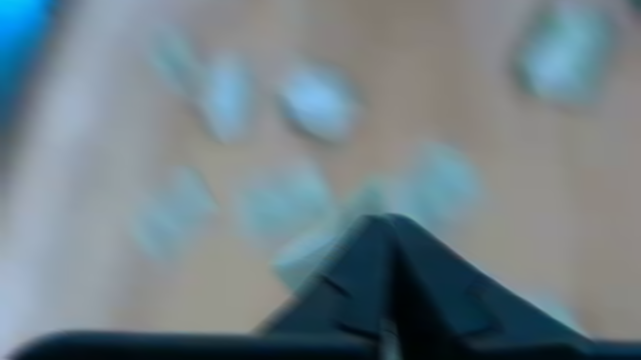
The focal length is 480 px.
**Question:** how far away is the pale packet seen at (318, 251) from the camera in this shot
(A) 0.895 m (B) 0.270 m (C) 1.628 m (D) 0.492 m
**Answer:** (B) 0.270 m

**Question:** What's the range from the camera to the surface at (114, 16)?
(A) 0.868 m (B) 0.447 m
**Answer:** (B) 0.447 m

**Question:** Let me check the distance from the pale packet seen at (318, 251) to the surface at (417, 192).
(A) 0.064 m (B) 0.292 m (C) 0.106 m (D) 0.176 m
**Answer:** (A) 0.064 m

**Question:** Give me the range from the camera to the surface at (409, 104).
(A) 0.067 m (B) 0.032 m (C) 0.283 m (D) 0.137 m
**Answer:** (C) 0.283 m

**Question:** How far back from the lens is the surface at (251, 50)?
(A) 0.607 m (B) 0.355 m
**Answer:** (B) 0.355 m

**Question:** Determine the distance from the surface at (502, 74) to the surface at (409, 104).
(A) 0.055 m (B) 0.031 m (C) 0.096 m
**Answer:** (A) 0.055 m

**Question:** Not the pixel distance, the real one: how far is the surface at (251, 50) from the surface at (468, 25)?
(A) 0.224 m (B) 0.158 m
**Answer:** (B) 0.158 m

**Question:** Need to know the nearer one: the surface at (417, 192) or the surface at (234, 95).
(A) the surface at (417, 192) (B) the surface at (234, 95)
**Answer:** (A) the surface at (417, 192)

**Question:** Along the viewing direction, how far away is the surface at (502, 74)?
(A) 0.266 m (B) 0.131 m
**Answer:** (A) 0.266 m

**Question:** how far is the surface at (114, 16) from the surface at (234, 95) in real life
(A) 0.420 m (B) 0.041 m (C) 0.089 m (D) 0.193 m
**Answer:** (D) 0.193 m

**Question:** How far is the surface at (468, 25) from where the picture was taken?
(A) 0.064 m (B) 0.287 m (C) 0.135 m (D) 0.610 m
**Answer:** (B) 0.287 m

